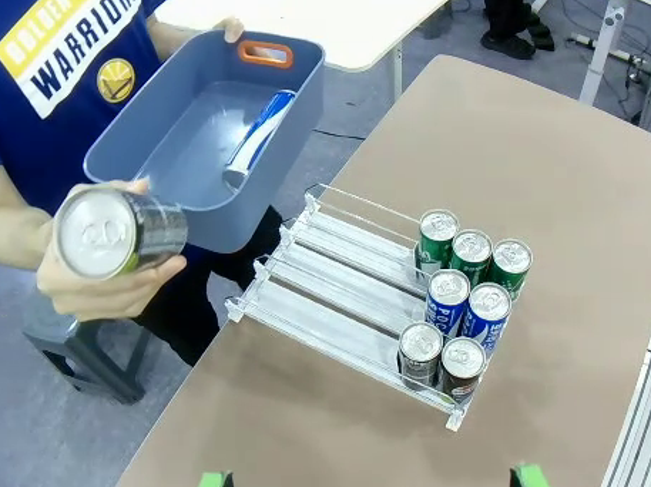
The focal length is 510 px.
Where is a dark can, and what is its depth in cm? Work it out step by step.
Position in the image: (462, 356)
Edges: (440, 370), (483, 370)
Size in the image = 483 - 440 = 43 px
Physical size ≈ 5.0 cm
Distance = focal length × physical size / size in the image = 510 × 5.0 / 43 = 59.3 cm
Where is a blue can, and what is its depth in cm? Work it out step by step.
Position in the image: (487, 313)
Edges: (466, 309), (505, 323)
Size in the image = √((505 - 466)² + (323 - 309)²) = 41 px
Physical size ≈ 5.1 cm
Distance = focal length × physical size / size in the image = 510 × 5.1 / 41 = 63.4 cm
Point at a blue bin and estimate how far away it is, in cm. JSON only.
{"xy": [177, 133], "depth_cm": 61.3}
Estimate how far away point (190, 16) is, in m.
1.199
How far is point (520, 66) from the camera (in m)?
2.333
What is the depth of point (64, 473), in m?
1.505
